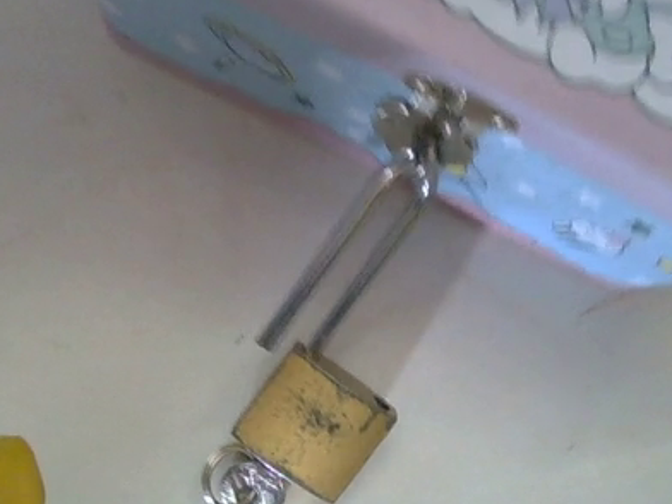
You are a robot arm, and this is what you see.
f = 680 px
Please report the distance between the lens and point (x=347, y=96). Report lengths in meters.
0.145 m

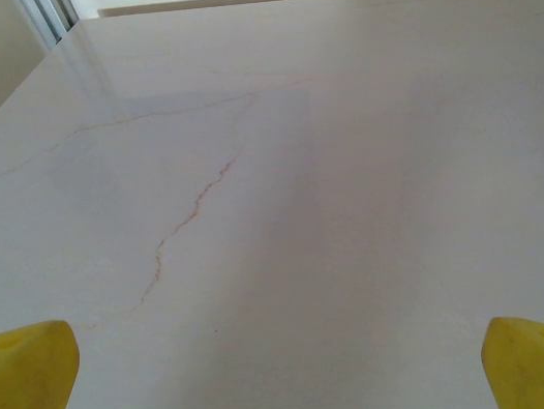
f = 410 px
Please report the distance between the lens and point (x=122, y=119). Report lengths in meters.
0.296 m

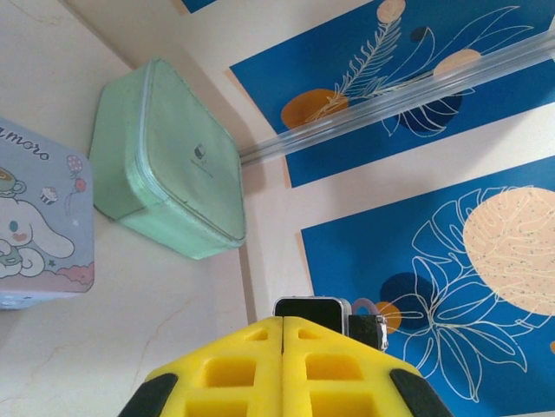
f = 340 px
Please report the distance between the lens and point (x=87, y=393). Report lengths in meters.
0.326 m

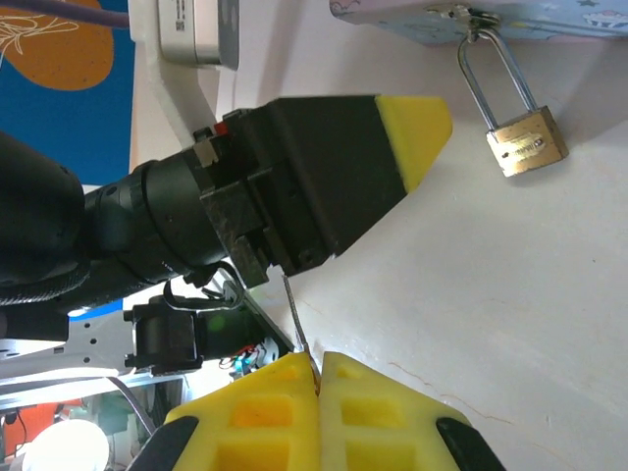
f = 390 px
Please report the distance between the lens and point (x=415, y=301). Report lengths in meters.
0.264 m

